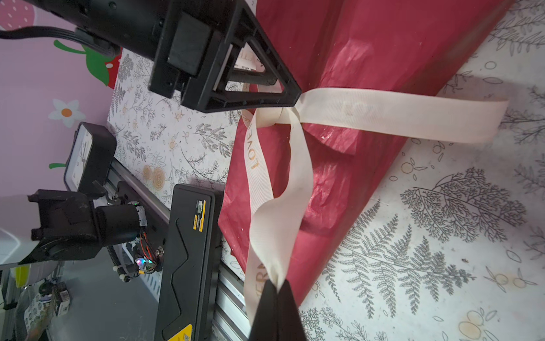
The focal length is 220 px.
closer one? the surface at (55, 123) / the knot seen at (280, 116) Between the knot seen at (280, 116) and the surface at (55, 123), the nearer to the camera turns out to be the knot seen at (280, 116).
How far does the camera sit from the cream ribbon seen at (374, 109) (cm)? The distance from the camera to the cream ribbon seen at (374, 109) is 14.4 cm.
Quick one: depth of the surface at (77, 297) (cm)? From the viewpoint of this photo, the surface at (77, 297) is 55.6 cm away.
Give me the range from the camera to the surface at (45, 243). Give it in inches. The distance between the lens and the surface at (45, 243) is 10.7 in.
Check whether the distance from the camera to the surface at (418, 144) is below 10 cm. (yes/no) No.
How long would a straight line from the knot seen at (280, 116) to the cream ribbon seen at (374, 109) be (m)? Going straight from the knot seen at (280, 116) to the cream ribbon seen at (374, 109) covers 0.084 m.
